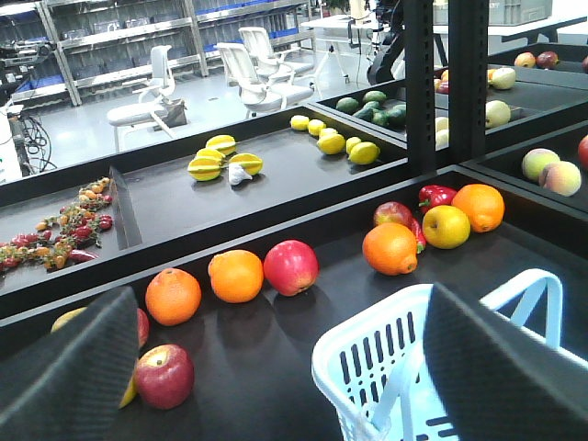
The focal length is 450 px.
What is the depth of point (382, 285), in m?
0.786
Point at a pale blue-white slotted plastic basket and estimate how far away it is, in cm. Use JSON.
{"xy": [370, 371], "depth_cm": 52.1}
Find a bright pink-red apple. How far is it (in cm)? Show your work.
Position in the image: (290, 264)
Opposite edges: (276, 244), (306, 289)
Apparent size = √((306 − 276)² + (289 − 244)²) = 54 px
Physical size ≈ 8.9 cm
Distance = focal length × physical size ÷ apparent size = 450 × 8.9 ÷ 54 = 74.2 cm
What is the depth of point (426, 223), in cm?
83.9
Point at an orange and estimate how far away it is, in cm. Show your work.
Position in the image: (175, 294)
Opposite edges: (153, 277), (191, 315)
Apparent size = √((191 − 153)² + (315 − 277)²) = 54 px
Physical size ≈ 8.8 cm
Distance = focal length × physical size ÷ apparent size = 450 × 8.8 ÷ 54 = 73.3 cm
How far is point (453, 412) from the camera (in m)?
0.107
